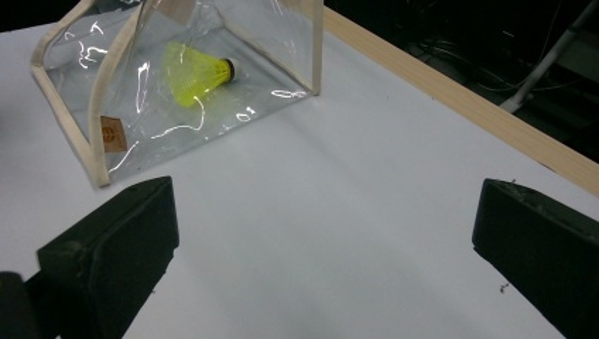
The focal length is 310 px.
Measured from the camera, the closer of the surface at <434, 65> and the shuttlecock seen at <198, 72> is the shuttlecock seen at <198, 72>.
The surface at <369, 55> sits 0.48 meters from the camera.
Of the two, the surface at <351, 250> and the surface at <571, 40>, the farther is the surface at <571, 40>.
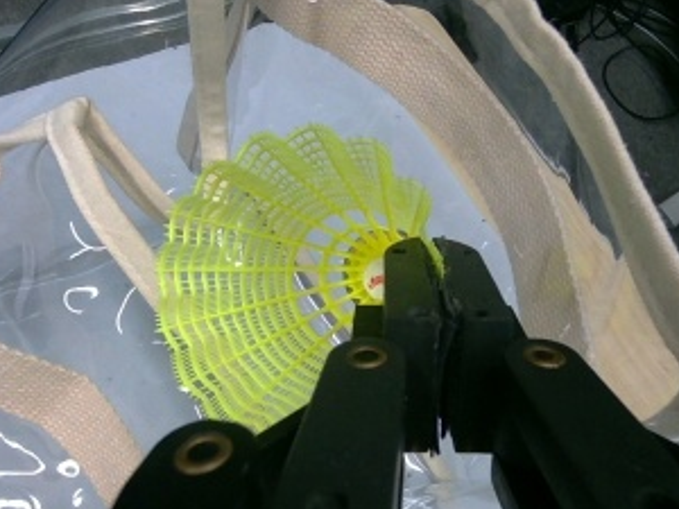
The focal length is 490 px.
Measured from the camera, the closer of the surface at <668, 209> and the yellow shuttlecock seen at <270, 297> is the yellow shuttlecock seen at <270, 297>.
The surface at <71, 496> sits 0.23 meters from the camera.
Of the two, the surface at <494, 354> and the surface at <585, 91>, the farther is the surface at <585, 91>.
